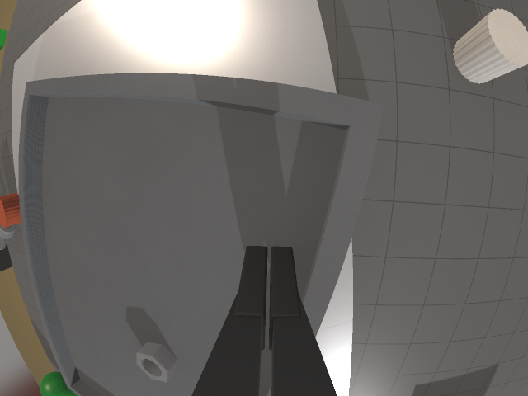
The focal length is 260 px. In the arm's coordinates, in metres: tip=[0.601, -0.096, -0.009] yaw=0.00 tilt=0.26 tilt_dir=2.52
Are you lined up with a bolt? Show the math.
Bolt: at (6, 234)
Going straight down, the gripper lands at: (271, 259)
Offset right in the picture ~ -0.208 m
Offset up in the picture ~ -0.018 m, ignoring height (the point only appears above the landing spot because of the viewpoint)
Picture right, in the arm's axes = (cos(yaw), sin(yaw)) = (cos(0.00), sin(0.00)) = (1.000, 0.000)
Picture up, in the arm's axes = (-sin(yaw), cos(yaw)) = (0.000, 1.000)
Move = offset right * picture right + offset up * picture up = -0.208 * (1.000, 0.000) + (-0.018) * (0.000, 1.000) = (-0.208, -0.018) m
Goal = tip + move = (0.601, -0.096) + (-0.208, -0.018) = (0.393, -0.114) m
Length of the move = sqrt((-0.208)**2 + (-0.018)**2) = 0.209 m
Lined up (within 0.02 m)? 0.209 >= 0.02, so no
